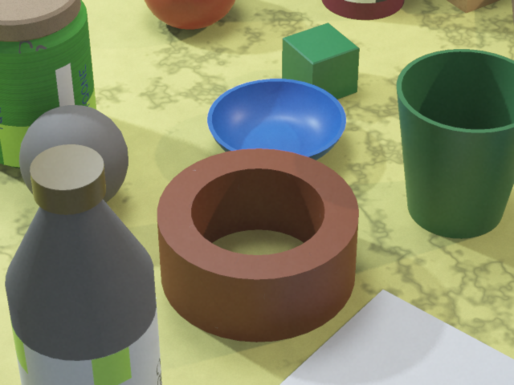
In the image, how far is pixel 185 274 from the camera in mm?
730

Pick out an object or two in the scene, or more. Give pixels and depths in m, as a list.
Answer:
- block [322,60]: 0.889 m

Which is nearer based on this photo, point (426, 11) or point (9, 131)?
point (9, 131)

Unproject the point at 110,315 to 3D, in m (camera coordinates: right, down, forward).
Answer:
(-0.061, 0.052, 0.558)

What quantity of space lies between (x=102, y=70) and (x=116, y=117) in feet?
0.193

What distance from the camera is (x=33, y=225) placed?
1.826ft

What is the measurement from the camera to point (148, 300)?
0.575m

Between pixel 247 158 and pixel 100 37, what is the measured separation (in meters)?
0.239

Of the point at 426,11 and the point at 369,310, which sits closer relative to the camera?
the point at 369,310

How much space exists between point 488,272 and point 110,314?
0.301 m

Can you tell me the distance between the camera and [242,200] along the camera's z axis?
79.7cm

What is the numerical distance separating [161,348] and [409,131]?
0.189 m

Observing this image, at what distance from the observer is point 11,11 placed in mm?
795

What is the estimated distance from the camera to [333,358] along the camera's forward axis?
28.51 inches

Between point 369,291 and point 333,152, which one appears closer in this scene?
point 369,291

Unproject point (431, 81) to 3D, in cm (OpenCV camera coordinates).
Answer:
(10.6, -6.8, 80.8)

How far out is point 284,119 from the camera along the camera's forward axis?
893 millimetres

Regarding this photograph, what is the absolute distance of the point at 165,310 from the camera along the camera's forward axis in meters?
0.760
